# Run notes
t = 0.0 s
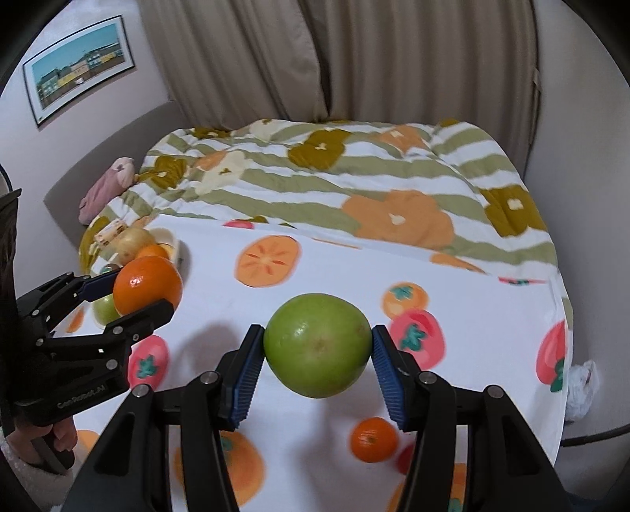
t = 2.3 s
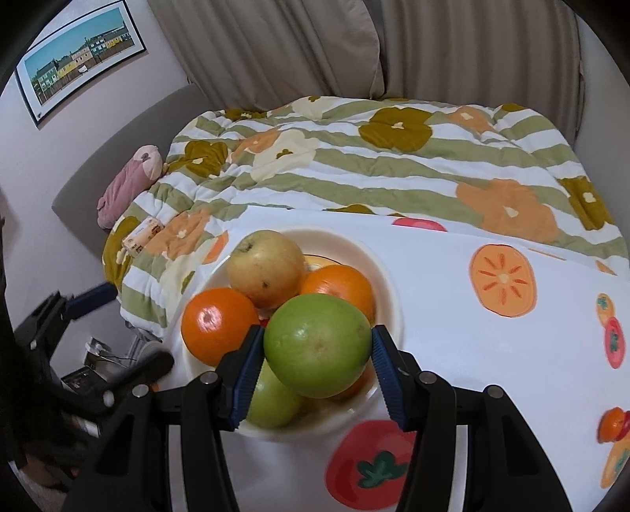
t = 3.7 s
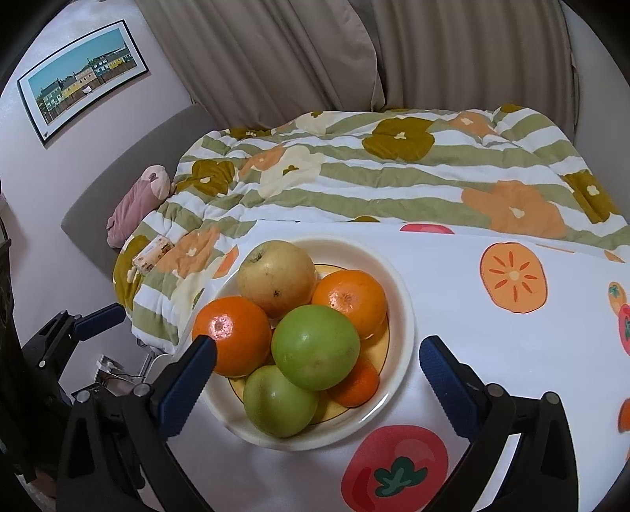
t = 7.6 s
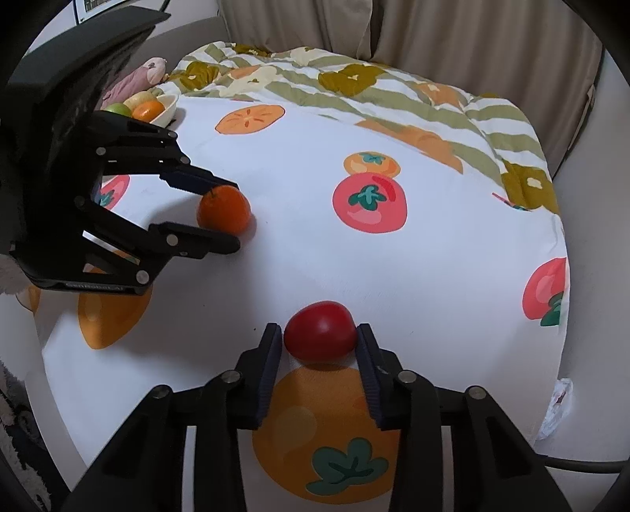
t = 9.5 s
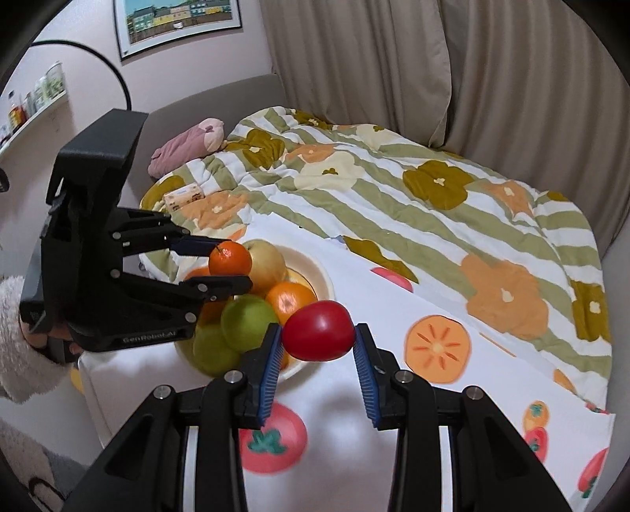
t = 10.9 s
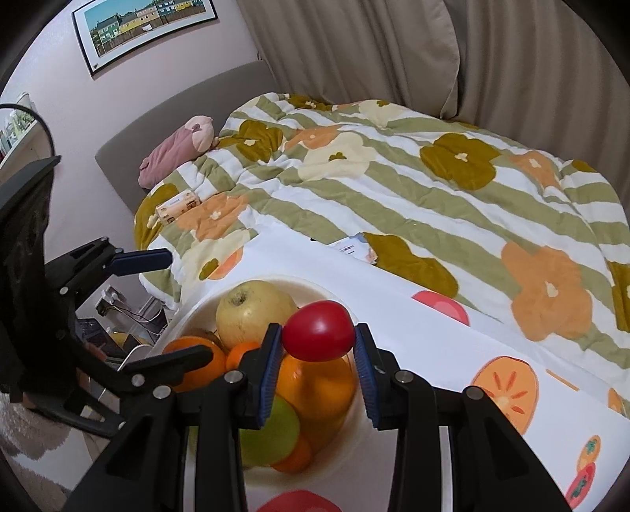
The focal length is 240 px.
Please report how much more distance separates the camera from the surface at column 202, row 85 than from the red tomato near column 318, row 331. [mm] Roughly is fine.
734 mm
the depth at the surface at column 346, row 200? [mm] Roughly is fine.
609 mm
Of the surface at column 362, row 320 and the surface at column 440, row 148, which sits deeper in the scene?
The surface at column 440, row 148
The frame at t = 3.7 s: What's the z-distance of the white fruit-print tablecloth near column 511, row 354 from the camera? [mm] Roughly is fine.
140 mm
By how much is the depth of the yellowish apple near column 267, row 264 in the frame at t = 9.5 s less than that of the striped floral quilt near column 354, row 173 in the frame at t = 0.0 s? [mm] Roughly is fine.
417 mm
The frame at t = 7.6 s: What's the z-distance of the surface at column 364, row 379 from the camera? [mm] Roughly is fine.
94 mm
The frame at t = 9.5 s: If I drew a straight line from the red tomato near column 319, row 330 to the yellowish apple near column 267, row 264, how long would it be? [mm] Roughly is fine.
170 mm
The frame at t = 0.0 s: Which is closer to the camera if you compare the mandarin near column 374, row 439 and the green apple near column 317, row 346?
The green apple
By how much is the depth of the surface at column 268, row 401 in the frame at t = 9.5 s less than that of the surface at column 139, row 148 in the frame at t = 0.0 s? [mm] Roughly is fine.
912 mm
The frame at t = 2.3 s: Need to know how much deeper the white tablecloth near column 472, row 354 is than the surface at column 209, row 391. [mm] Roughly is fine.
96 mm
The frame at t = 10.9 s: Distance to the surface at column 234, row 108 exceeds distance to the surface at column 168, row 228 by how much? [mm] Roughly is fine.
318 mm
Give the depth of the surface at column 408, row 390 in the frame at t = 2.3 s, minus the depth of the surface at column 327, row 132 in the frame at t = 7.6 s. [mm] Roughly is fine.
-153 mm
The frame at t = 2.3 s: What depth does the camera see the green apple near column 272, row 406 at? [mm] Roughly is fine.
138 mm
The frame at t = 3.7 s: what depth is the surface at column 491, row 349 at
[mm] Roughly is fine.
150 mm
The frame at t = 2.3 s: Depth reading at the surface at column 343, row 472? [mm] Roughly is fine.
136 mm
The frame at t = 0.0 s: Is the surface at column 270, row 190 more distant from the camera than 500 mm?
Yes
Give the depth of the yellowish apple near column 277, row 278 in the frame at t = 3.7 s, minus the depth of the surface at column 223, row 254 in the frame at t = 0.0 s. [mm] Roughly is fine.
-126 mm
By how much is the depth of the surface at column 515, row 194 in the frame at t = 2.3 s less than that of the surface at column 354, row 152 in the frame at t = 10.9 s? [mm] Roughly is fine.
280 mm
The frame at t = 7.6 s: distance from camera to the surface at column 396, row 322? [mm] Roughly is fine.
130 mm
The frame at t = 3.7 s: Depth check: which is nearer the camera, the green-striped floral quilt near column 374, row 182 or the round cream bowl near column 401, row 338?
The round cream bowl
